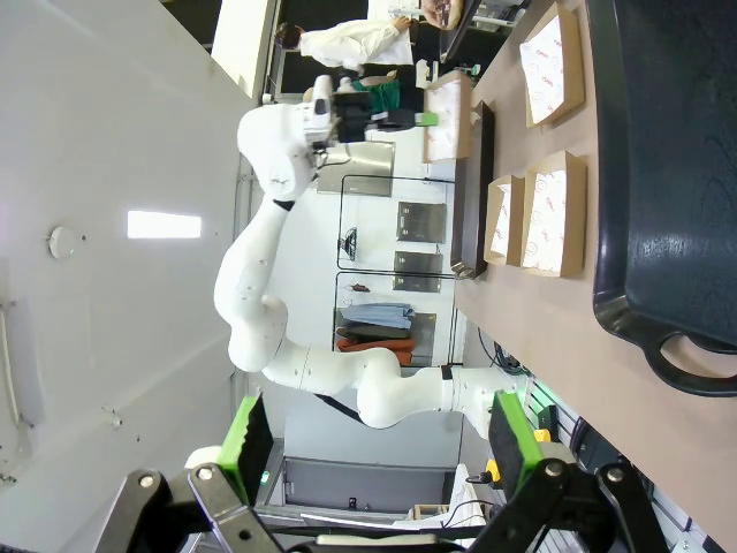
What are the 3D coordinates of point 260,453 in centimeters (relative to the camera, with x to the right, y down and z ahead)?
(-3.4, 5.1, 11.7)

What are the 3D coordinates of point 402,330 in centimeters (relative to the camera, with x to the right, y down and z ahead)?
(29.3, 45.1, 424.9)

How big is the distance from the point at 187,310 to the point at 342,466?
235.9 cm

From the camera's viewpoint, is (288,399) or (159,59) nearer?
(159,59)

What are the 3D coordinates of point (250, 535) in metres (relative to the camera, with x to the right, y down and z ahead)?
(-0.025, 0.050, 0.071)

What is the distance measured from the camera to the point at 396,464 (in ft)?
13.809

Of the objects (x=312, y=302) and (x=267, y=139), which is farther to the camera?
(x=312, y=302)

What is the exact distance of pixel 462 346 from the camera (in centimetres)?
426.7

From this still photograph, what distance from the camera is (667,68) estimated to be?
0.803ft

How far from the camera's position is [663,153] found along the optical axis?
0.267 metres

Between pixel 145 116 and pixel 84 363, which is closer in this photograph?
pixel 84 363

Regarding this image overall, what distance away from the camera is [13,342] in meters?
1.324

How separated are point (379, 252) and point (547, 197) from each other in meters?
3.842

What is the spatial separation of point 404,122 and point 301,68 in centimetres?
442.1

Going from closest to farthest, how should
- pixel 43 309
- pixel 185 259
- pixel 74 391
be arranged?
1. pixel 43 309
2. pixel 74 391
3. pixel 185 259

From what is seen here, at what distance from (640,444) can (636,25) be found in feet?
1.221

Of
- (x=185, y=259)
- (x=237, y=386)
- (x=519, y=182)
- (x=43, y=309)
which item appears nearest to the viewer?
(x=519, y=182)

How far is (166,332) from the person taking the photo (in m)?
2.819

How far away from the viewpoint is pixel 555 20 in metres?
0.420

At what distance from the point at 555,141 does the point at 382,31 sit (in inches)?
83.33

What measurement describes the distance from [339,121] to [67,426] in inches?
81.25

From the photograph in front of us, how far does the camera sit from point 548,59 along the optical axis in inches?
17.81

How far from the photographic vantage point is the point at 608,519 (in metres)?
0.077
